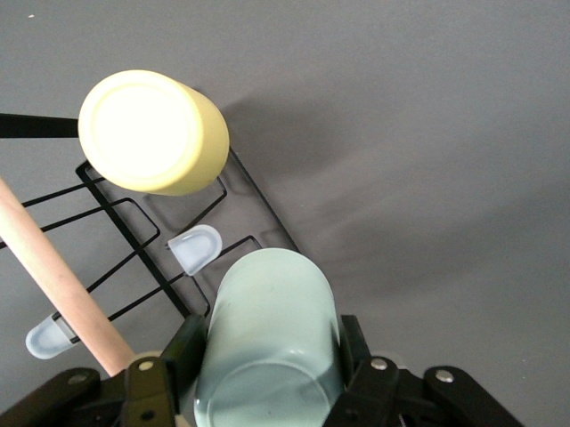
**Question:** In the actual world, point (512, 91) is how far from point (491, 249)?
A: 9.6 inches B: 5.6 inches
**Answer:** B: 5.6 inches

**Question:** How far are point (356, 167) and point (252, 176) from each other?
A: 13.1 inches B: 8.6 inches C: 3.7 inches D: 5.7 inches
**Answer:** C: 3.7 inches

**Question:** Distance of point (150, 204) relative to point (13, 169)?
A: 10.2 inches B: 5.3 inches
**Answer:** B: 5.3 inches

